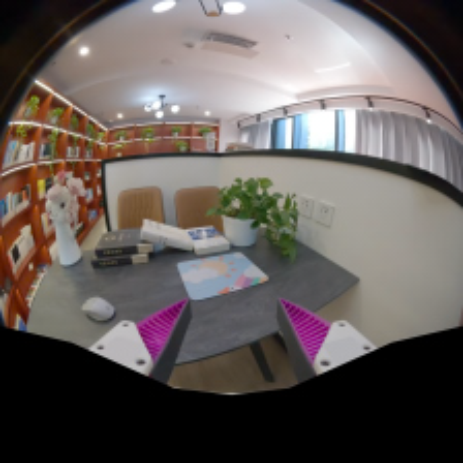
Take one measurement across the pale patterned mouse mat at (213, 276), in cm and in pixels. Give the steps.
Physical size ≈ 26.0 cm
Edge pixels: (182, 282), (260, 268)
Size in the image = √((260 − 182)² + (282 − 268)²) = 79 px
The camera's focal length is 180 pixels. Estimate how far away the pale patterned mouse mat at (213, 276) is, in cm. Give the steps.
Depth = focal length × physical size ÷ size in the image = 180 × 26.0 ÷ 79 = 59.2 cm
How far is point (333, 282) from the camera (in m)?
0.526
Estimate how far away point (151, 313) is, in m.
0.388
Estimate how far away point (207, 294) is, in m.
0.474
